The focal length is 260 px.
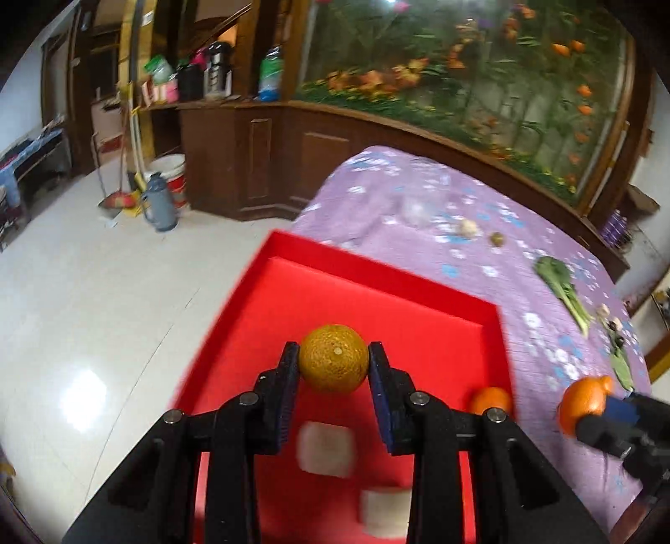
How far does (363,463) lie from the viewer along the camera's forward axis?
0.449 ft

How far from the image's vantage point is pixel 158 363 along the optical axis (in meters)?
0.83

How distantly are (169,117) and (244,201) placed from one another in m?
0.96

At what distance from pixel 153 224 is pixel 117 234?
28.6cm

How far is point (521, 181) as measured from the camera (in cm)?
100.0

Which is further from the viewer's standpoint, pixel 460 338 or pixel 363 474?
pixel 460 338

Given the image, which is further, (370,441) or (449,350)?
(449,350)

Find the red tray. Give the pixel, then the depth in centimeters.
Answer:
[377, 293], 23.7 centimeters

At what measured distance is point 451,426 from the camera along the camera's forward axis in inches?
2.42

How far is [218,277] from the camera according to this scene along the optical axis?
118.7cm

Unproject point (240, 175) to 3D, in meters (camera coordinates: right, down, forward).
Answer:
(-0.527, -0.599, 1.294)

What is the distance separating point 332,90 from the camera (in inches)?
40.55

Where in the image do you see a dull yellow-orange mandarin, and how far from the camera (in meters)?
(334, 358), 0.104 meters

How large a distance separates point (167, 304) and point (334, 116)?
1.21 m

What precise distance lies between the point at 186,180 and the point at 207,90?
23.71 inches

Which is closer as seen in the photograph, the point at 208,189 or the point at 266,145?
the point at 266,145

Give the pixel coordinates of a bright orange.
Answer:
[582,404]

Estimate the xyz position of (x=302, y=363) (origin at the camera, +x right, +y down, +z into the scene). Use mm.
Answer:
(-14, 36, 109)

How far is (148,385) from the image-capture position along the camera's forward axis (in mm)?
752

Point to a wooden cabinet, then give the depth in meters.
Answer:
[260,159], 1.274 meters

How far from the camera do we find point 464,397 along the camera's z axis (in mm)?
183
